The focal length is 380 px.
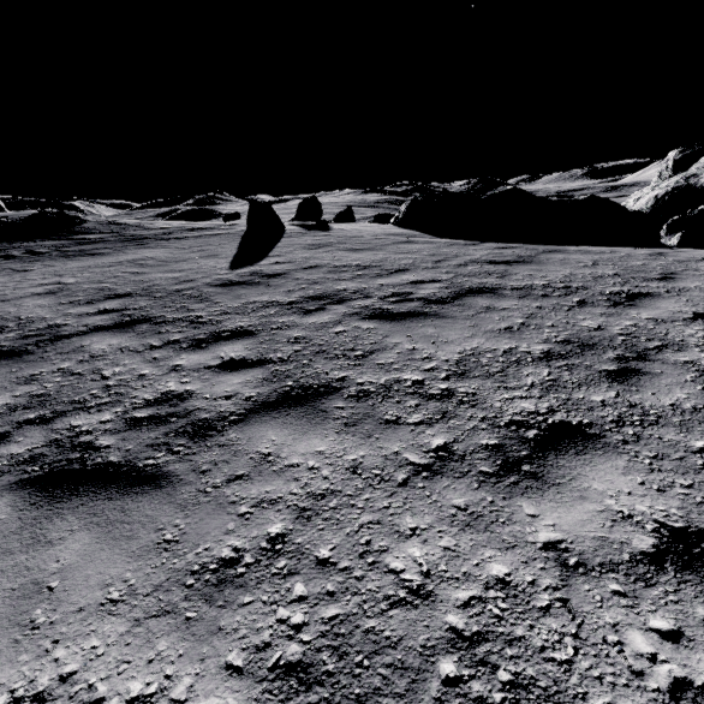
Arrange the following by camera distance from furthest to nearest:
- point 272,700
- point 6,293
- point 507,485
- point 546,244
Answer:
point 546,244, point 6,293, point 507,485, point 272,700

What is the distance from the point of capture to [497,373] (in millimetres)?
3824

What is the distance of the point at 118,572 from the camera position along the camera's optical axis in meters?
2.06

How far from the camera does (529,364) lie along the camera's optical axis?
3.94m

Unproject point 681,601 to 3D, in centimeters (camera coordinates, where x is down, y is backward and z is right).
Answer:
(112, -173, 149)

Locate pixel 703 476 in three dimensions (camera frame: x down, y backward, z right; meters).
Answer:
(0.77, -2.40, 2.18)

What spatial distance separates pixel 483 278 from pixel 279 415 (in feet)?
17.4

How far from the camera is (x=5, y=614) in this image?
189 centimetres

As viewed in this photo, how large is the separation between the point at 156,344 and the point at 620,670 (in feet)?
17.9

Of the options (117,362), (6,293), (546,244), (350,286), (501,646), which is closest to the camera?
(501,646)

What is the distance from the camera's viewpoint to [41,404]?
391 cm

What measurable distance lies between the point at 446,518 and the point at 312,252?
9486 millimetres

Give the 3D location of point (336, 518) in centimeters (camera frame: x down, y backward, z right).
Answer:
(100, -230, -9)

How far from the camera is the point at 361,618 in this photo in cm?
176

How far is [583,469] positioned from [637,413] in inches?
36.8

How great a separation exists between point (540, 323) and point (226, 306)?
16.2ft

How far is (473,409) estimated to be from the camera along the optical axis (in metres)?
3.27

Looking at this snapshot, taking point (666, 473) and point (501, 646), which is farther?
point (666, 473)

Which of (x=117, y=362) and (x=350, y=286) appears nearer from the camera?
(x=117, y=362)

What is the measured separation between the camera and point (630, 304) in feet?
17.5

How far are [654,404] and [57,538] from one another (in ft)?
14.4

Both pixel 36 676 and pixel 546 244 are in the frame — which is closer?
pixel 36 676

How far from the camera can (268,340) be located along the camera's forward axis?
5078 millimetres
